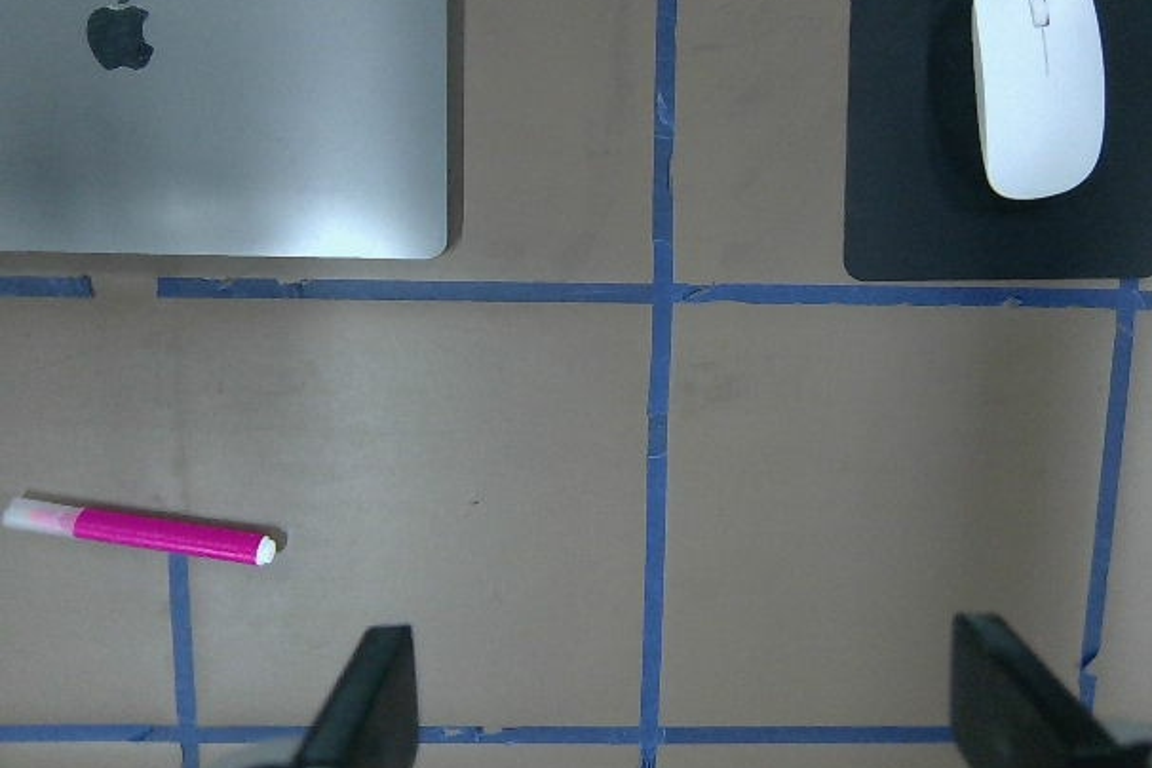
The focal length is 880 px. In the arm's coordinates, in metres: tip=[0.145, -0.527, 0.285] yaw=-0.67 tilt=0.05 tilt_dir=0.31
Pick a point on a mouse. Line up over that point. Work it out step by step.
Mouse: pixel (1036, 40)
Where the gripper would land: (623, 394)
Offset right in the picture ≈ 0.193 m
Offset up in the picture ≈ 0.166 m
Picture right, in the arm's axes = (cos(yaw), sin(yaw)) = (cos(-0.67), sin(-0.67)) = (0.784, -0.621)
Picture up, in the arm's axes = (-sin(yaw), cos(yaw)) = (0.621, 0.784)
Move = offset right * picture right + offset up * picture up = 0.193 * (0.784, -0.621) + 0.166 * (0.621, 0.784) = (0.254, 0.010) m
Target = tip + move = (0.145, -0.527) + (0.254, 0.010) = (0.399, -0.517) m
Length of the move = sqrt(0.254^2 + 0.010^2) = 0.254 m
Lined up to begin with (within 0.02 m)? 0.254 >= 0.02, so no
